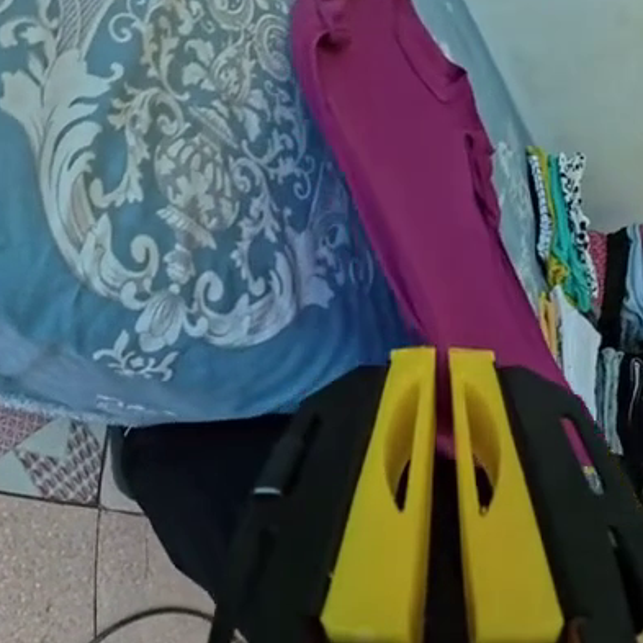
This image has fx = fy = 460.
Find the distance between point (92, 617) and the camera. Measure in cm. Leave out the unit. 59
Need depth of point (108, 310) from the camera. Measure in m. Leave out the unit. 0.24
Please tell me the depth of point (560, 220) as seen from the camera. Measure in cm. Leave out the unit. 97
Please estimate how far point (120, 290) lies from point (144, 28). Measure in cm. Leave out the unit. 17
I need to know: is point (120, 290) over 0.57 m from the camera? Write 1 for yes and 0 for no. 0
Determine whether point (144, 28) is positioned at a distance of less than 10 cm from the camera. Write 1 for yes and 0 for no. 0
